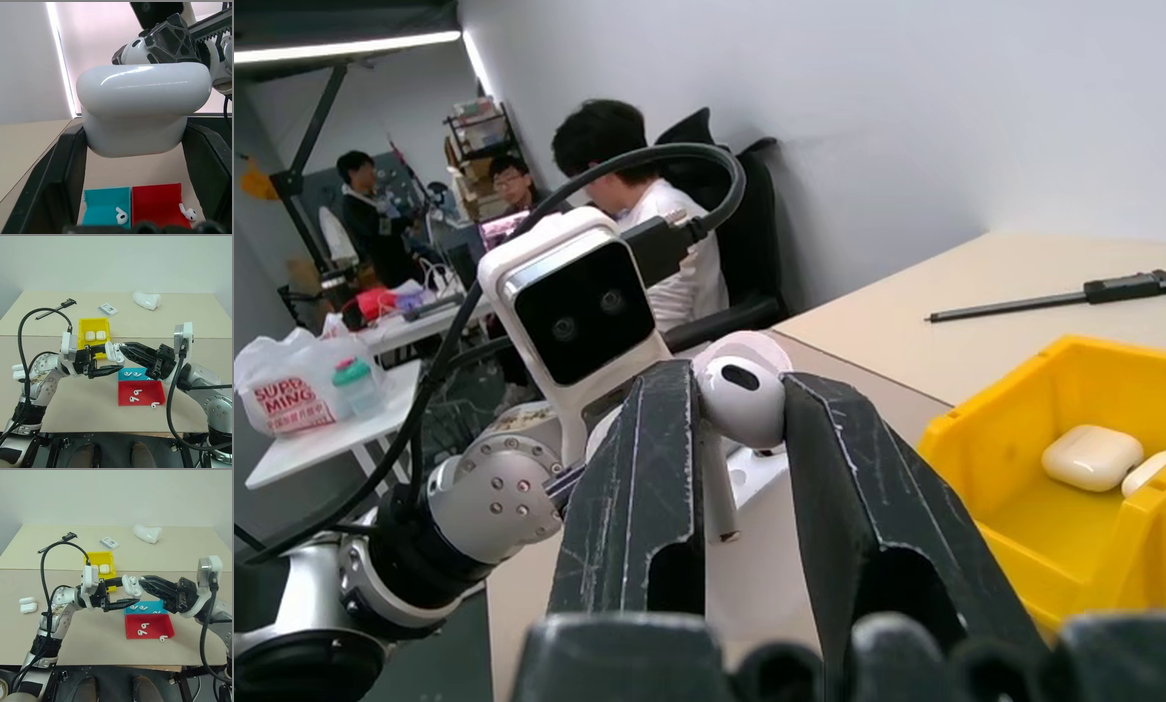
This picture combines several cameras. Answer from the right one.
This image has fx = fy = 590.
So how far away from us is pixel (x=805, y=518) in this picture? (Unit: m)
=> Its depth is about 0.083 m.
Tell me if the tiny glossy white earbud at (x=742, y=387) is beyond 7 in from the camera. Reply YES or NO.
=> NO
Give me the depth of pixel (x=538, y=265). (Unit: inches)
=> It's about 7.0 in away.
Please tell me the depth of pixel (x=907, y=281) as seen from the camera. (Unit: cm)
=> It's about 78.8 cm away.
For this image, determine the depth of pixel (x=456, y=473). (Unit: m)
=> Somewhere near 0.262 m.
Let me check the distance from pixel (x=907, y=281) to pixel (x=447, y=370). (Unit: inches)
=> approx 26.5 in
